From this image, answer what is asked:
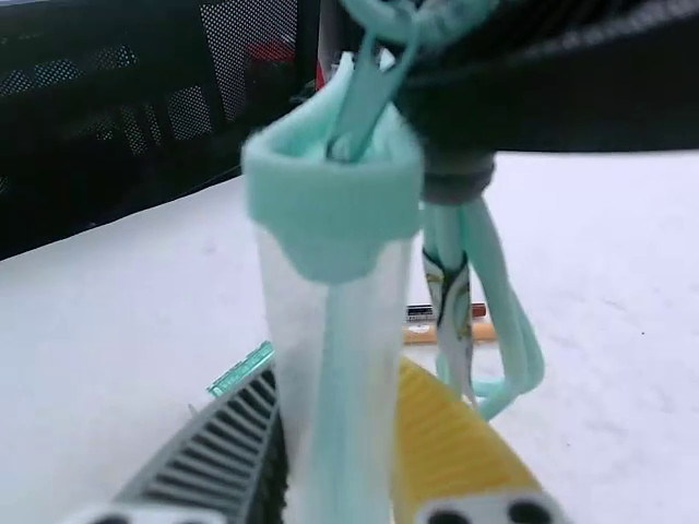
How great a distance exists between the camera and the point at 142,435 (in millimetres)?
288

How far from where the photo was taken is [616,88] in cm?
6.4

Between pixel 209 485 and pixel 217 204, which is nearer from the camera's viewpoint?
pixel 209 485

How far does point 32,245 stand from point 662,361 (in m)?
0.67

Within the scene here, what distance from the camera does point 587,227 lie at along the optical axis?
0.41 meters

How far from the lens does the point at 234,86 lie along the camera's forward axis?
0.60 metres

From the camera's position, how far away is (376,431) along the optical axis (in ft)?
0.43

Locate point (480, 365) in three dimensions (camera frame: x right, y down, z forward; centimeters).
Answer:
(8.2, 6.5, 30.8)

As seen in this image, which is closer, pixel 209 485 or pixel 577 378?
pixel 209 485

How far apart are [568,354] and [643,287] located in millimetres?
92

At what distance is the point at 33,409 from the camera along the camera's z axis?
0.31 metres

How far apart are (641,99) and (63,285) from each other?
42.9 cm

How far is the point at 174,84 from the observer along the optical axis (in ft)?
1.79

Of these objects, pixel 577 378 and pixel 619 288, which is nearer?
pixel 577 378

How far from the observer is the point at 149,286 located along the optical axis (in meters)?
0.39

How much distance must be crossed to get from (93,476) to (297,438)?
7.83 inches

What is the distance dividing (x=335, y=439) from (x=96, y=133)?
0.53 meters

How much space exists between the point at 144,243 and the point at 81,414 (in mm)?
173

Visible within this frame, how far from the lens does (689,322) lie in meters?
0.32

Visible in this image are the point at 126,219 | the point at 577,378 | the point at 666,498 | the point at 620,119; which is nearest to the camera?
the point at 620,119

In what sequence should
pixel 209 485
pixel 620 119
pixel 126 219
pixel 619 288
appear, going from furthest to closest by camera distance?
pixel 126 219 → pixel 619 288 → pixel 209 485 → pixel 620 119

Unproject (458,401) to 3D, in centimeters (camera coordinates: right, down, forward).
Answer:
(3.0, 3.9, 13.6)

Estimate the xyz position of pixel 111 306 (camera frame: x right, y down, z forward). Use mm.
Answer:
(-180, 35, 376)
